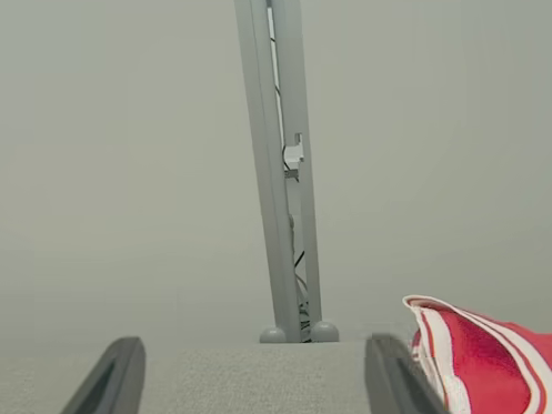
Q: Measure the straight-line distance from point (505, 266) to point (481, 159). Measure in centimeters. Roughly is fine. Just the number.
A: 15
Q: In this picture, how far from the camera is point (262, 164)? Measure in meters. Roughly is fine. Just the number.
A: 0.73
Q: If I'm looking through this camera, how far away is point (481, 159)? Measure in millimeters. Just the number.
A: 700
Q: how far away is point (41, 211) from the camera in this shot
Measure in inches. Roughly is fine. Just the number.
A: 30
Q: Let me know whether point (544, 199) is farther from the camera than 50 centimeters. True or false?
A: True.
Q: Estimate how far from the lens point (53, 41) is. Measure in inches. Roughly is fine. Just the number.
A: 28
